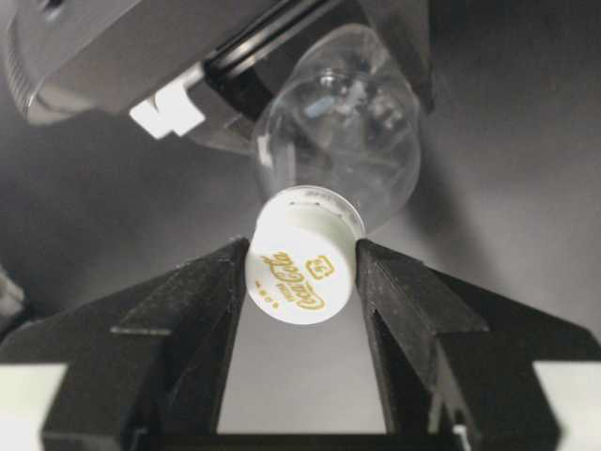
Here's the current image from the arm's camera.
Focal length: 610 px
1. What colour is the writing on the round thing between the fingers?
Gold or yellowish
2. how far away is the cap at (303, 267) from the point at (300, 357)
I need it in cm. No need to be exact.
29
3. Depth of the point at (186, 341) from the viewer? I need it in cm. No need to be exact.
10
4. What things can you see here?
A white bottle cap, a clear plastic rounded object, a dark device with a coil at one end, and two black gripper fingers on a grey surface.
5. How far does the camera sit from the cap at (303, 267)? I need it in cm. No need to be exact.
16
6. Work out how far the point at (333, 284) is from the camera's viewpoint. I need it in cm. No need to be exact.
16
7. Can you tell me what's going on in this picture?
Two dark gripper fingers are on either side of a white Coca-Cola cap, with a see-through plastic object and a dark piece of equipment behind it.
